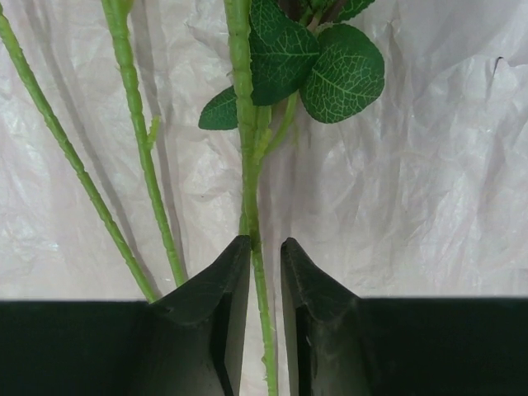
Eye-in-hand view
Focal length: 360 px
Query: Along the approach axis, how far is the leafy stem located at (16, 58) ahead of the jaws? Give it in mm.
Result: 54
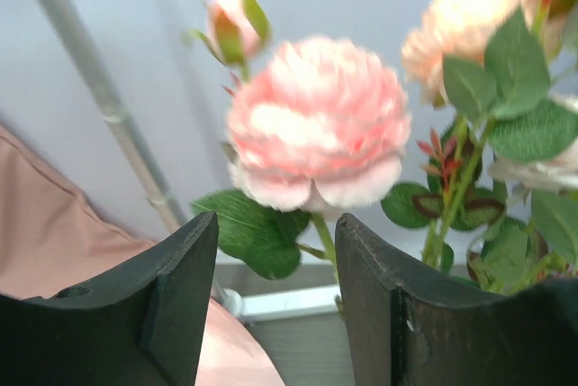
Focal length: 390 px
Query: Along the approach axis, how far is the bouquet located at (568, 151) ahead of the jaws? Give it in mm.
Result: 42
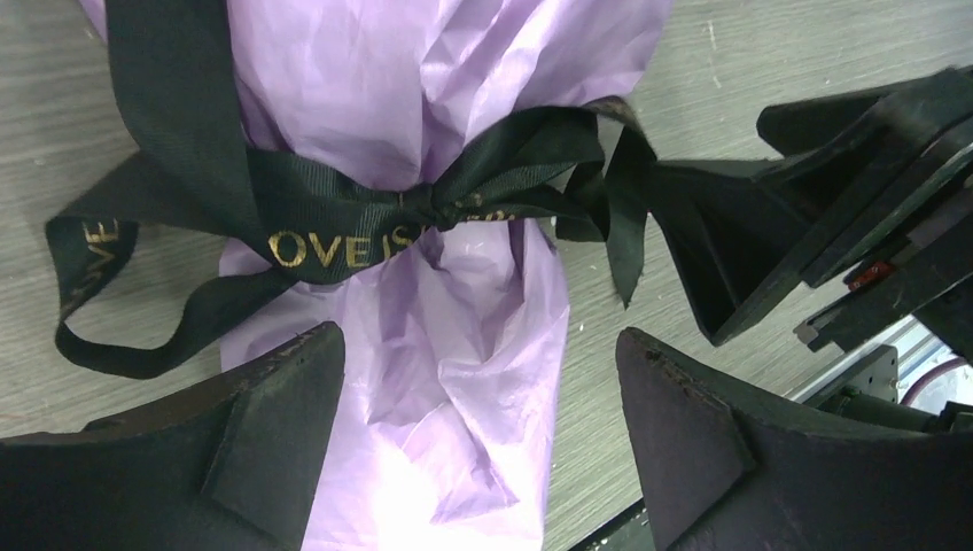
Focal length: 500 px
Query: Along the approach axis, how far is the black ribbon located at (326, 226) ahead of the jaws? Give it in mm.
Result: 12
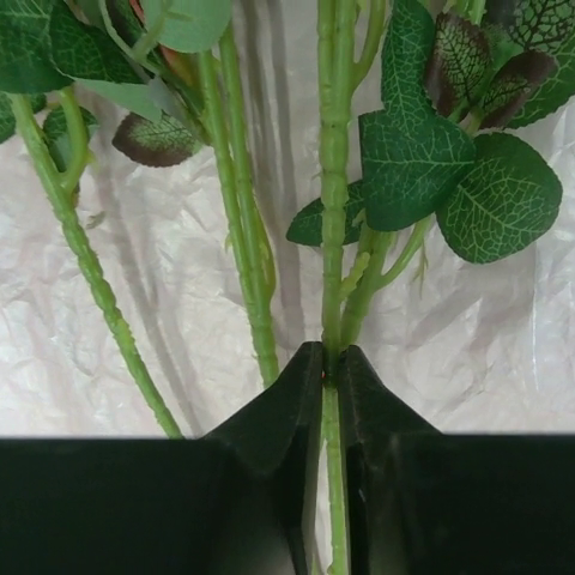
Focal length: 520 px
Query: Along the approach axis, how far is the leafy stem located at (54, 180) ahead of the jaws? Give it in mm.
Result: 30
